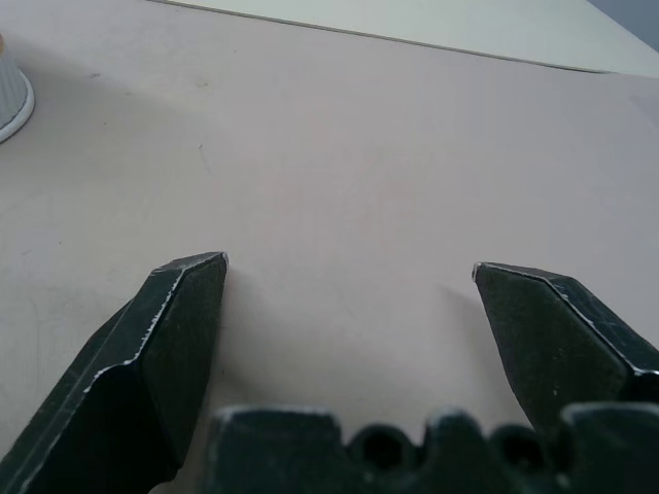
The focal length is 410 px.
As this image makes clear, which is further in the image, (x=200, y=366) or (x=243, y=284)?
(x=243, y=284)

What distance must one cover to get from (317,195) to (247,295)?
0.145ft

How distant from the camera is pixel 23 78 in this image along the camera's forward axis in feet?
0.421

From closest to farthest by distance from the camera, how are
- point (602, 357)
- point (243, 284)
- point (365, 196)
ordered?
point (602, 357) → point (243, 284) → point (365, 196)

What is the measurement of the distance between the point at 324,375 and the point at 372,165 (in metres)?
0.081

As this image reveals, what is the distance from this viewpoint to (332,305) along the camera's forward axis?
0.107 m

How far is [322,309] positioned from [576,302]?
0.058m

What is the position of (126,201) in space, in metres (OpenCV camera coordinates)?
(-0.057, -0.013, 0.116)

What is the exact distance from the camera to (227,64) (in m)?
0.172

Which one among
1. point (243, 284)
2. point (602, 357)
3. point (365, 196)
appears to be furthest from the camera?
point (365, 196)

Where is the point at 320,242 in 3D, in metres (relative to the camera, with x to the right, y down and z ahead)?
(-0.001, -0.001, 0.122)

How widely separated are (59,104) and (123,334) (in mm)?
117

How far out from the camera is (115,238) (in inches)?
4.24

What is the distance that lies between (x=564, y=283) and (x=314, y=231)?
2.75 inches

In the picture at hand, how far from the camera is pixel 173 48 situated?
17.3 cm

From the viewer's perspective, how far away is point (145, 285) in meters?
0.070

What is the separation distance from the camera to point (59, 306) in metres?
0.093

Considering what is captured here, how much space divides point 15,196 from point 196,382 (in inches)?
3.21

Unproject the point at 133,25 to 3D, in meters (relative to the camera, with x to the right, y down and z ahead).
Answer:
(-0.085, -0.099, 0.179)

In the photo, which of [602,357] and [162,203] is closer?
[602,357]

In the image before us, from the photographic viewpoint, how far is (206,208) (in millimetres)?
120

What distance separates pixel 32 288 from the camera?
9.5 cm
